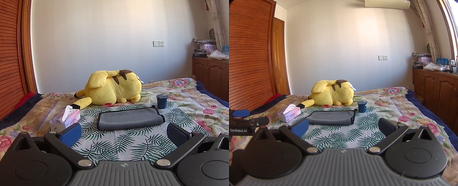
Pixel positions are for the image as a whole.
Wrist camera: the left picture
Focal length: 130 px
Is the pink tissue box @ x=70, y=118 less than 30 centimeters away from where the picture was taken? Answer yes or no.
No.
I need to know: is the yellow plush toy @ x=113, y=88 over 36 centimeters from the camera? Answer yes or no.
Yes.
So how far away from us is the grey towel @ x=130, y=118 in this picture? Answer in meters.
0.587 meters.
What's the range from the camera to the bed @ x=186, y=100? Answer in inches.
30.9 inches.
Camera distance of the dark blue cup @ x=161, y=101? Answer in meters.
0.662 meters.
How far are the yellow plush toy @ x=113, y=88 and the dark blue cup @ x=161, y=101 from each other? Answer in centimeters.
32.4 centimeters.
